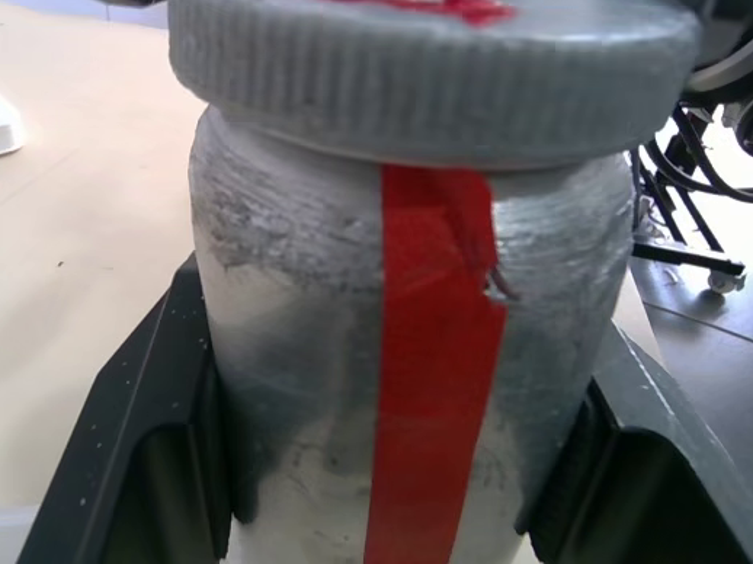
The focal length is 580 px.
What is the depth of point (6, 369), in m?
0.226
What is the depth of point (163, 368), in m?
0.063
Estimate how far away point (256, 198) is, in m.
0.055
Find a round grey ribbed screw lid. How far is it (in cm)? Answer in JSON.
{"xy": [433, 48], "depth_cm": 4.9}
